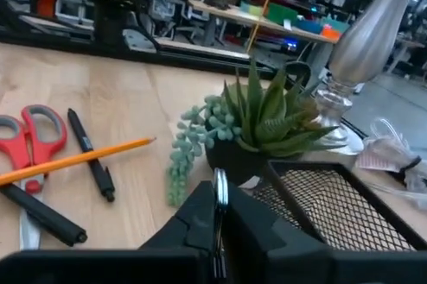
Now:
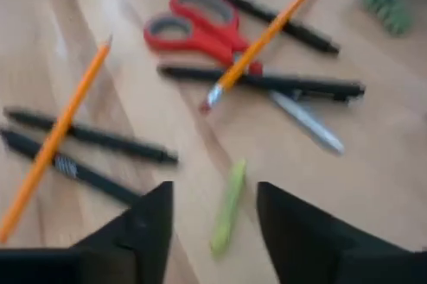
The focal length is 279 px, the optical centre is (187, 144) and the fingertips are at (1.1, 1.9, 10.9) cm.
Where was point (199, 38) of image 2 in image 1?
[12, 145]
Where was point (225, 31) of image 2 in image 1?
[37, 148]
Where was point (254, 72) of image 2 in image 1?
[28, 188]
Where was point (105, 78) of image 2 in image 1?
out of view
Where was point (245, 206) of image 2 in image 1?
out of view
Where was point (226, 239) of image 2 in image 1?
out of view
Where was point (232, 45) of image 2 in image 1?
[32, 160]
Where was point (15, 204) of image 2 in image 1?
out of view
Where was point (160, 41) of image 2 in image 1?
out of view
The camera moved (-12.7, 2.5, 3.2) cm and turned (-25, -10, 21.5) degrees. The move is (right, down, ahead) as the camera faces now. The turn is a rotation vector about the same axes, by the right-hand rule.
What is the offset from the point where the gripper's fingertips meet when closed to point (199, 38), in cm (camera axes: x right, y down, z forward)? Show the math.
Match in image 1: (12, 145)
Lens distortion: small
Corrected for the turn = (12, 145) rotated by (25, 10, -21.5) degrees = (57, 80)
Shift in x = 57 - 199 = -142 px
Pixels from centre = 57 - 187 = -130 px
Depth = (focal length * move right - pixels from centre * move ahead) / shift = (279 * (-12.7) - (-130) * 3.2) / (-142) = (-3543.3 - (-416)) / (-142) = -3127.3 / (-142) = 22.0 cm
Right of the camera = (x - centre x) * depth / focal length = (199 - 187) * 22.0 / 279 = 0.9 cm
Down from the camera = (y - centre y) * depth / focal length = (38 - 144) * 22.0 / 279 = -8.4 cm
Offset = (right, down, depth) - fingertips = (0.9, -8.4, 22.0) - (1.1, 1.9, 10.9) = (-0.2, -10.3, 11.1) cm
Between the fingers? no
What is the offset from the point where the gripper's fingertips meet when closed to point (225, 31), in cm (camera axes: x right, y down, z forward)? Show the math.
Match in image 1: (37, 148)
Lens distortion: small
Corrected for the turn = (37, 148) rotated by (25, 10, -21.5) degrees = (78, 73)
Shift in x = 78 - 225 = -147 px
Pixels from centre = 78 - 187 = -109 px
Depth = (focal length * move right - pixels from centre * move ahead) / shift = (279 * (-12.7) - (-109) * 3.2) / (-147) = (-3543.3 - (-348.8)) / (-147) = -3194.5 / (-147) = 21.7 cm
Right of the camera = (x - centre x) * depth / focal length = (225 - 187) * 21.7 / 279 = 3.0 cm
Down from the camera = (y - centre y) * depth / focal length = (31 - 144) * 21.7 / 279 = -8.8 cm
Offset = (right, down, depth) - fingertips = (3.0, -8.8, 21.7) - (1.1, 1.9, 10.9) = (1.9, -10.7, 10.8) cm
Between the fingers? no
